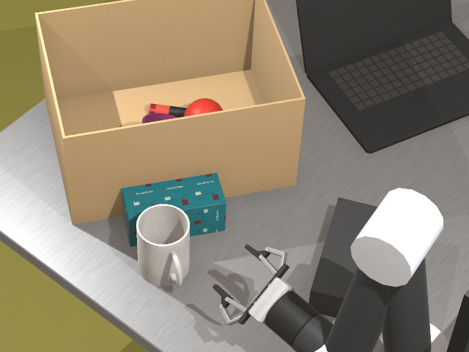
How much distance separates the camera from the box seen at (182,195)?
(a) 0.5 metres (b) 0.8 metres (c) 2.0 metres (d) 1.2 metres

c

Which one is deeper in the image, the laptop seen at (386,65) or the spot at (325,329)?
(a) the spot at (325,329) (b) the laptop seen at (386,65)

b

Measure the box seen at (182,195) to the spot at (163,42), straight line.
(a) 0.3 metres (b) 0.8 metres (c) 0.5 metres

a

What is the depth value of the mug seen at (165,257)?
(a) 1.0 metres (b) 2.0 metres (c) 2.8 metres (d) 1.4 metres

b

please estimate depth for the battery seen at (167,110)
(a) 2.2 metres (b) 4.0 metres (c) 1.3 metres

a

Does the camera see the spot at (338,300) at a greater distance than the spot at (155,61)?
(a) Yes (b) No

b

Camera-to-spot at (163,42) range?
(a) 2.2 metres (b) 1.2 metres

a

